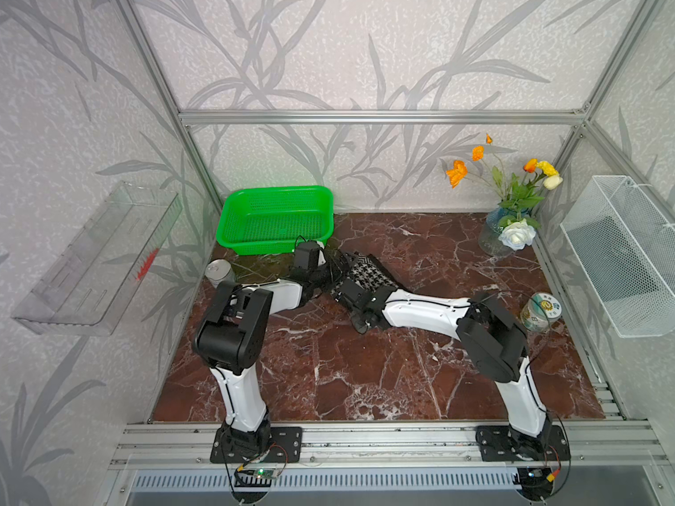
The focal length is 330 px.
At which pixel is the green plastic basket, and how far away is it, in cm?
(251, 220), 120.7 cm
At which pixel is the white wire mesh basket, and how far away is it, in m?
(632, 275), 0.875 m
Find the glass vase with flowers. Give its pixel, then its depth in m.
(510, 227), 0.830 m
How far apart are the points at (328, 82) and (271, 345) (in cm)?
74.7
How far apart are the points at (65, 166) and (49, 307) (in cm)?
26.4
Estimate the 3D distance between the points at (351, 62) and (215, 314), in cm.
71.4
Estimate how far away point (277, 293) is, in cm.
63.4
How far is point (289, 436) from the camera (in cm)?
75.9
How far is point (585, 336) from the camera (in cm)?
97.0
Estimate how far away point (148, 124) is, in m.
0.861
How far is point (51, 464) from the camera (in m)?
0.596
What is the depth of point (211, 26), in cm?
79.8
